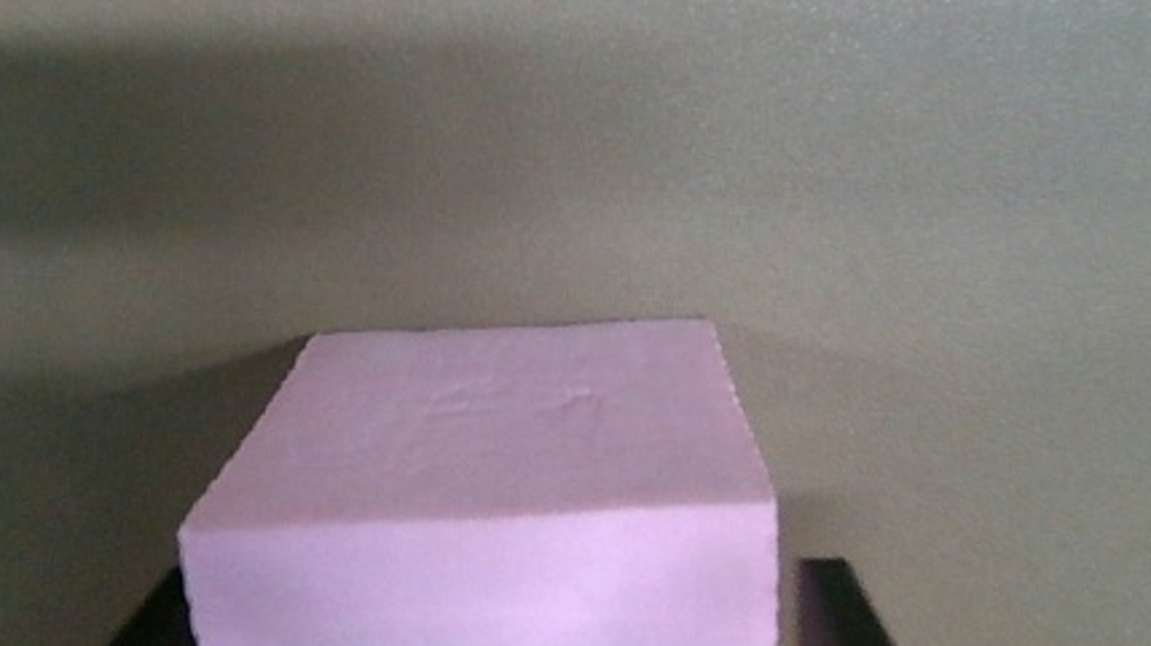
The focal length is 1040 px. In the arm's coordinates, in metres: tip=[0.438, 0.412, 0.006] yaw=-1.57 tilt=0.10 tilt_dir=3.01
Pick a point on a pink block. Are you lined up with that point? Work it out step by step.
Pink block: at (484, 561)
Spot straight below the gripper: (514, 580)
Error right in the picture ≈ 0.001 m
Error up in the picture ≈ 0.032 m
Picture right, in the arm's axes = (cos(yaw), sin(yaw)) = (cos(-1.57), sin(-1.57)) = (0.001, -1.000)
Picture up, in the arm's axes = (-sin(yaw), cos(yaw)) = (1.000, 0.001)
Move = error right × picture right + error up × picture up = 0.001 × (0.001, -1.000) + 0.032 × (1.000, 0.001) = (0.032, -0.001) m
New position = tip + move = (0.438, 0.412) + (0.032, -0.001) = (0.470, 0.411) m
Distance to move = √(0.032² + (-0.001)²) = 0.032 m
Lined up (within 0.02 m)? 0.032 ≥ 0.02, so no
